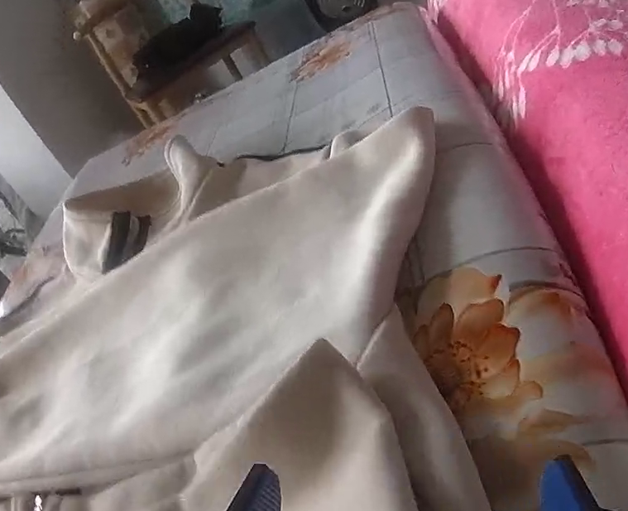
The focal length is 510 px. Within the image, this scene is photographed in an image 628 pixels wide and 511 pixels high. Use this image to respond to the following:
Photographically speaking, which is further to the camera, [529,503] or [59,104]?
[59,104]

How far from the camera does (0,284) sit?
1447 mm

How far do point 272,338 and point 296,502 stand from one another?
0.088 m

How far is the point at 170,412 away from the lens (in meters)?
0.234

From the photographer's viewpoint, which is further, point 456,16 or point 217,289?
point 456,16

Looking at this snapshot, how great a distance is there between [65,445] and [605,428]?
28.8cm

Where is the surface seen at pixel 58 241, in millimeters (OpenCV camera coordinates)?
(-325, -30, 589)

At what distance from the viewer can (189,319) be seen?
274 mm

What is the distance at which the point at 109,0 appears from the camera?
58.37 inches

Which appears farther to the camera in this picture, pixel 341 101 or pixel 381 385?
pixel 341 101

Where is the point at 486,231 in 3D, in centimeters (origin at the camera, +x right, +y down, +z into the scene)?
(7.8, -1.2, 22.4)

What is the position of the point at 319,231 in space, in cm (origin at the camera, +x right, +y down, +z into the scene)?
(0.3, -1.3, 27.3)

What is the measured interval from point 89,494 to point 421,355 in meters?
0.186

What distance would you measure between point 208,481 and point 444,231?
15.4 centimetres

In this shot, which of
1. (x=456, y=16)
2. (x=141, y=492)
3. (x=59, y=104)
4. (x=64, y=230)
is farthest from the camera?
(x=59, y=104)

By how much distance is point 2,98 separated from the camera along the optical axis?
152.1 cm

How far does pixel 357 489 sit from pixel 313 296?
110 mm

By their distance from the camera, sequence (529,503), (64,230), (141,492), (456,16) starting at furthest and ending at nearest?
(456,16) > (64,230) > (141,492) > (529,503)

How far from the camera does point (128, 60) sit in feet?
5.641

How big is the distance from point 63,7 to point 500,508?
2382 millimetres

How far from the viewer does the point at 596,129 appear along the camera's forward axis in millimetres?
225

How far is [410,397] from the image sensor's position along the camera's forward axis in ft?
0.548

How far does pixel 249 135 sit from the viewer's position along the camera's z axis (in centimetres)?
50.4
